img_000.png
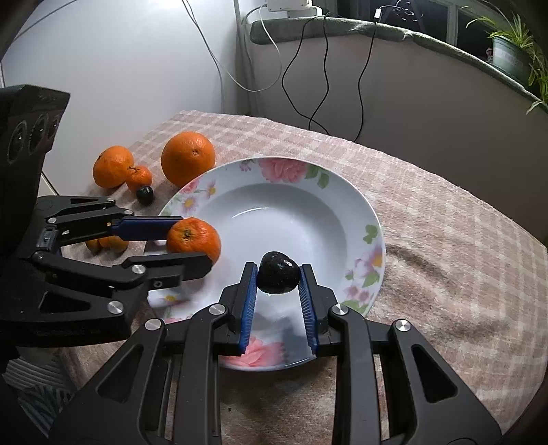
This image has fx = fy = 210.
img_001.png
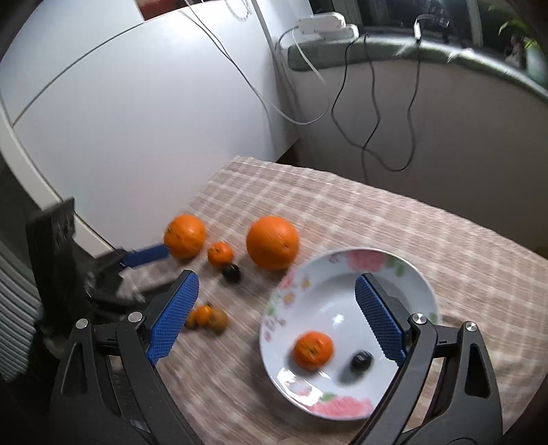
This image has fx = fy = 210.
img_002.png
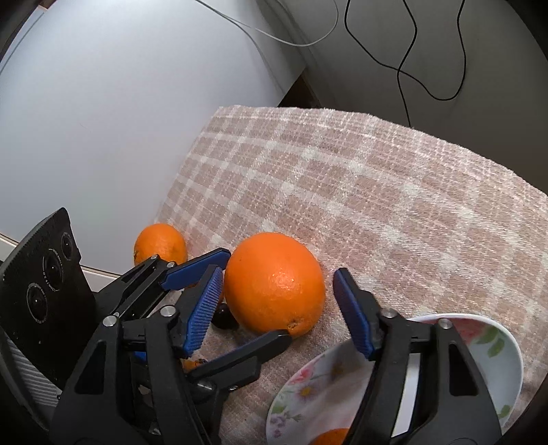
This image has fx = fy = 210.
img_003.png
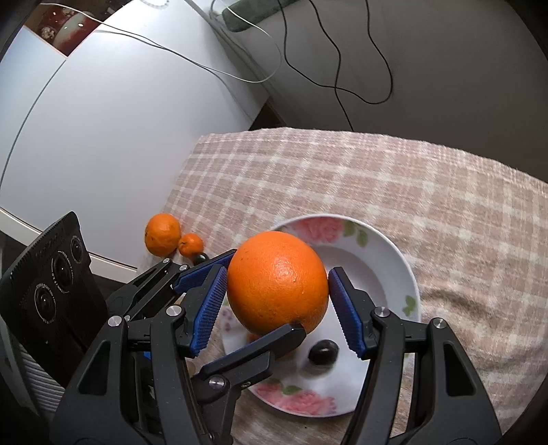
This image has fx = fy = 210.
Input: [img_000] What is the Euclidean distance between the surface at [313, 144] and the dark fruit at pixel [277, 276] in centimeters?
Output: 21
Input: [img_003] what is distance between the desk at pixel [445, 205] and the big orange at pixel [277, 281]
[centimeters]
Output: 17
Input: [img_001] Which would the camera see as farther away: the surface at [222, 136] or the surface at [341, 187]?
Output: surface at [222, 136]
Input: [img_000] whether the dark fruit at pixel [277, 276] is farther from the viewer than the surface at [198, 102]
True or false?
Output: False.
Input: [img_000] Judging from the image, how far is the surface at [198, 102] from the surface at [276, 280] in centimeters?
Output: 54
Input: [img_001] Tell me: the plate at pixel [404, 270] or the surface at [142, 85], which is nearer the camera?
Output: plate at pixel [404, 270]
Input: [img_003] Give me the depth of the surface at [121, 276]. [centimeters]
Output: 37
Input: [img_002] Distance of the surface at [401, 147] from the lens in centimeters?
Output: 14
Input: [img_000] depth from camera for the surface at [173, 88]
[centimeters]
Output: 40
